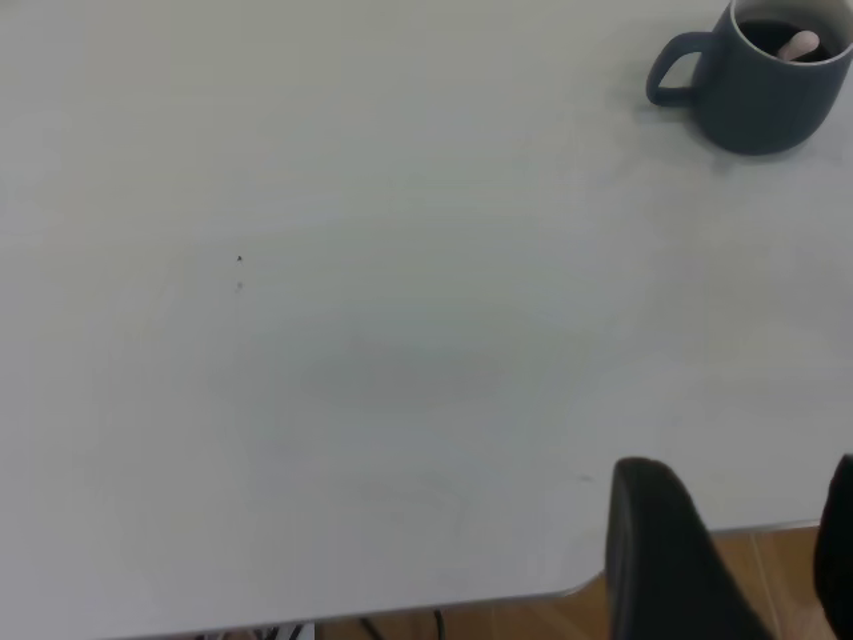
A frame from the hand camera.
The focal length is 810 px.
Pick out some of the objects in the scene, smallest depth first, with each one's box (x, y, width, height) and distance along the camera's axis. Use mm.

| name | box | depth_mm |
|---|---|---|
| dark blue mug | [646, 0, 207, 155] | 535 |
| spoon | [777, 31, 43, 30] | 545 |

